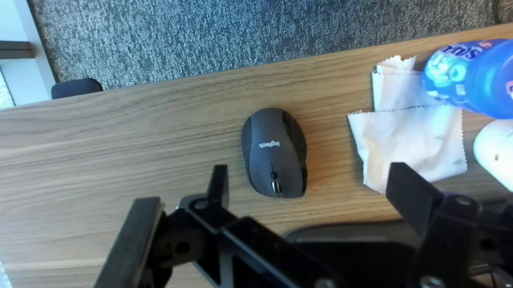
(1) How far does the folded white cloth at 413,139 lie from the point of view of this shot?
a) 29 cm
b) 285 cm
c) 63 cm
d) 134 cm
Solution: a
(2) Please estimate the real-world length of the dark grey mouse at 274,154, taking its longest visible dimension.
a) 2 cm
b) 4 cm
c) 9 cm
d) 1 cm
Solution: c
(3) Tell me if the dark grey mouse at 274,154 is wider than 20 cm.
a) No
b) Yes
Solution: a
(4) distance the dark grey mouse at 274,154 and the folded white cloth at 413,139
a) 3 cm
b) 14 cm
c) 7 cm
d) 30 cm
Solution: b
